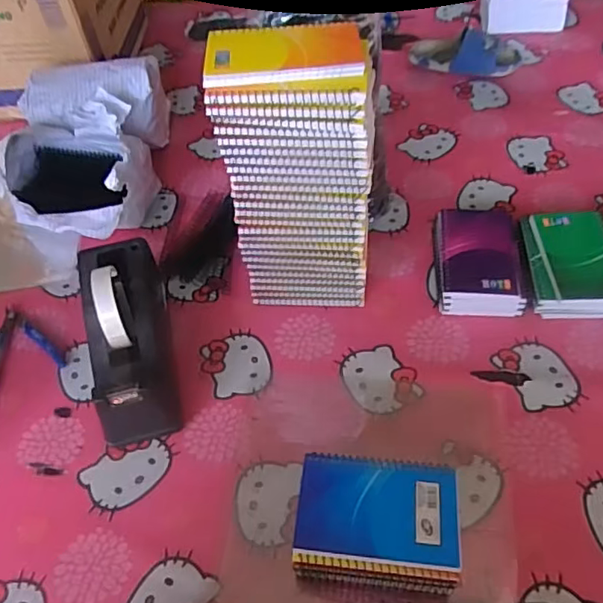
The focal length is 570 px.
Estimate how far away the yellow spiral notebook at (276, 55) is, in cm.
47.3
